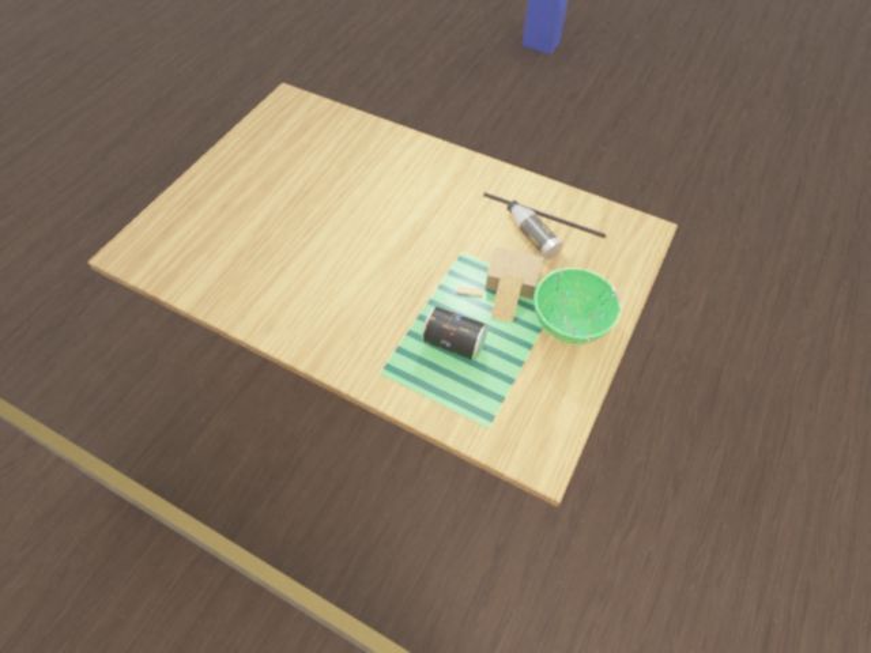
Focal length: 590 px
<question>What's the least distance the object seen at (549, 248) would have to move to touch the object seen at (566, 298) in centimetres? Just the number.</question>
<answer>8.8</answer>
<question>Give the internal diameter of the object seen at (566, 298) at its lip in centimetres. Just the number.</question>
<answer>15.3</answer>
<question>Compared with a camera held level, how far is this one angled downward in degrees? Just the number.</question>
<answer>57</answer>
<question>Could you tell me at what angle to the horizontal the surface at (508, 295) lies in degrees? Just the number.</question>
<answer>34</answer>
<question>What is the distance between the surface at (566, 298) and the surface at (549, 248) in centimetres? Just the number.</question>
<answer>11.7</answer>
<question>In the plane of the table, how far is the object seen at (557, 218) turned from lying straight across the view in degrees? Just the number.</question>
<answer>26</answer>
